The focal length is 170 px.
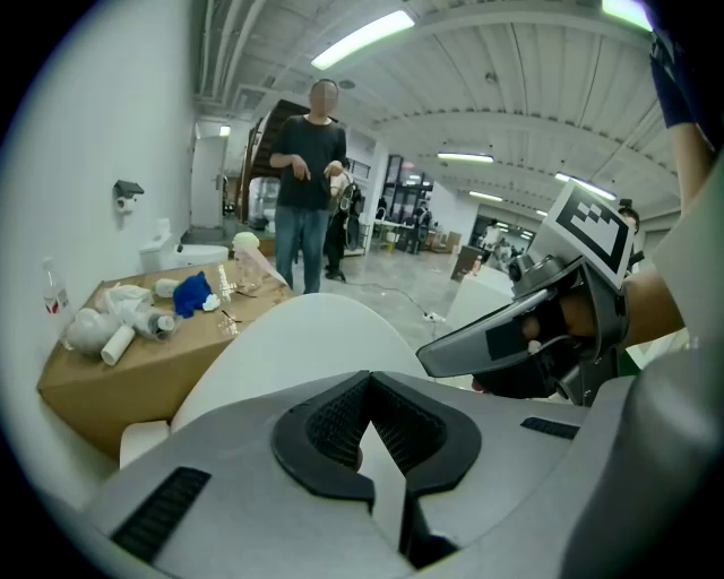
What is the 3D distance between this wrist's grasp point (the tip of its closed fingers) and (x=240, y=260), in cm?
56.0

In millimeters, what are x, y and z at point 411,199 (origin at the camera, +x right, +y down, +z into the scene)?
(1364, -2714, 4815)

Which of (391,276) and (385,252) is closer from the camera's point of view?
(391,276)

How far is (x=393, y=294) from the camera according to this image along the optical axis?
7.211 feet

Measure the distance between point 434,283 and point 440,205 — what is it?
3539 millimetres

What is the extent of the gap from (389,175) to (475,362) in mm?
5763

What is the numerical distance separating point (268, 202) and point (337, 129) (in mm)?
2853

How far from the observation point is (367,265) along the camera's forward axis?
311.2 centimetres

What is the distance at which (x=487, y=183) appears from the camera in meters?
3.924

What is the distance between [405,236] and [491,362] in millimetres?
4865

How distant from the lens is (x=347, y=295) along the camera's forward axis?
6.479 feet

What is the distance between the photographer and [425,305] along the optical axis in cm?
207.7

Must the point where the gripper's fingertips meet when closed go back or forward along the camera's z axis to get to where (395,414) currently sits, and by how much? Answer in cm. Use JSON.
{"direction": "back", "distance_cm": 3.1}

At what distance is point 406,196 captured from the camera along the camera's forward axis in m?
4.788

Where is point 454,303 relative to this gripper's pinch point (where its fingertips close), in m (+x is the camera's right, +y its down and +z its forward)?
(0.916, 0.113, 1.578)

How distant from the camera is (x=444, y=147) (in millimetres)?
2978

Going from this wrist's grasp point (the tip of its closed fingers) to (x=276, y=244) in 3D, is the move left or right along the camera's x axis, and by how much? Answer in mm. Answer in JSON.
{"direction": "left", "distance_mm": 679}

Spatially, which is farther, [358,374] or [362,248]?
[362,248]

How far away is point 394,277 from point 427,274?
91.7cm

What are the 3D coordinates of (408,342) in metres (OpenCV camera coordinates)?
(0.364, 0.468, 1.414)

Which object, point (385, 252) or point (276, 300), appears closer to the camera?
point (276, 300)

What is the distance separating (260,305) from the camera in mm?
441

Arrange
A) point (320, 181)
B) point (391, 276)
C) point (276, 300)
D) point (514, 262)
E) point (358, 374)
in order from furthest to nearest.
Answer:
point (391, 276) → point (320, 181) → point (276, 300) → point (514, 262) → point (358, 374)

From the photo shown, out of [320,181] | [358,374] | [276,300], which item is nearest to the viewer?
[358,374]

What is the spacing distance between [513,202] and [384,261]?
16.057ft

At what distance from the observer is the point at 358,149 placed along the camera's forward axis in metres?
3.506

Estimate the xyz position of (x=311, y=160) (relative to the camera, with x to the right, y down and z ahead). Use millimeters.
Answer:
(-355, -829, 927)
